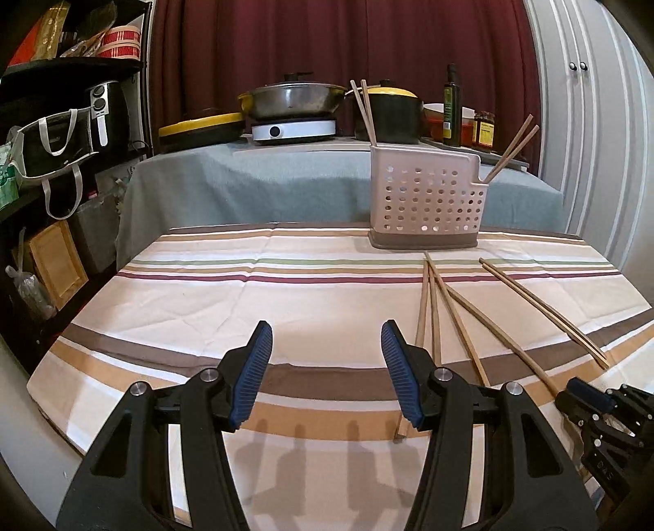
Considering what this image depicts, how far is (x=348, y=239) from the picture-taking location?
1.314 feet

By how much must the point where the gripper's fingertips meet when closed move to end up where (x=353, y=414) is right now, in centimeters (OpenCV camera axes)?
(1.9, 7.2, 2.4)

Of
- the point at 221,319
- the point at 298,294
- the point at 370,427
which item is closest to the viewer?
the point at 370,427

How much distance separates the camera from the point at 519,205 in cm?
51.5

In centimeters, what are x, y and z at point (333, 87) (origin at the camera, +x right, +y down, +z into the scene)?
(1.7, -48.0, 56.3)

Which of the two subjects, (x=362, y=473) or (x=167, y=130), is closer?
(x=362, y=473)

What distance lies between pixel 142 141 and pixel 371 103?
90.3cm

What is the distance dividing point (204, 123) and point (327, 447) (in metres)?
0.759

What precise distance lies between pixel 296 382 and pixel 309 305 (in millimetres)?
96

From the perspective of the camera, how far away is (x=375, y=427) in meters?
0.145

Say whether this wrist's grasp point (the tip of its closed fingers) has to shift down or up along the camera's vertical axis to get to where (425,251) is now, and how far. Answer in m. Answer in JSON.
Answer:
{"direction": "up", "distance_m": 0.054}

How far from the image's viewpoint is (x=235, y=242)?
16.19 inches

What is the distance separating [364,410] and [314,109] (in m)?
0.678

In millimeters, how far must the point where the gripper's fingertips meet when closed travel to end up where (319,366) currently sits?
81

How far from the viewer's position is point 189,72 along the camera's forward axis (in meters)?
0.760

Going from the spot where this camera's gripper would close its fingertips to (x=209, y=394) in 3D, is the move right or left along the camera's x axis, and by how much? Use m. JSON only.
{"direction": "left", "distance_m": 0.037}

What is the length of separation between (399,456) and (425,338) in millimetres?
117

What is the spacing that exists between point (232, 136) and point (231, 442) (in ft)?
2.569

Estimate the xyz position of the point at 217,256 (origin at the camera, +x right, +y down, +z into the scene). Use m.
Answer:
(-0.172, -0.011, 0.367)

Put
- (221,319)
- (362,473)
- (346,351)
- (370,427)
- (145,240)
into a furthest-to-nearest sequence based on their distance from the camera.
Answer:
(145,240) > (221,319) > (346,351) > (370,427) > (362,473)

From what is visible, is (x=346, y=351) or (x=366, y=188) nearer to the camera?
(x=346, y=351)

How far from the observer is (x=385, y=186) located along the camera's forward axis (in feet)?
1.074

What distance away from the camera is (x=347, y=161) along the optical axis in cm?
55.9

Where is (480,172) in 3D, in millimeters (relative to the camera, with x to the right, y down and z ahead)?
(385, -229, 519)

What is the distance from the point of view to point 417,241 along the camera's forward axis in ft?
1.193

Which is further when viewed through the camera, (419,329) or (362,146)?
(362,146)

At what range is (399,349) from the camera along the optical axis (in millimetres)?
95
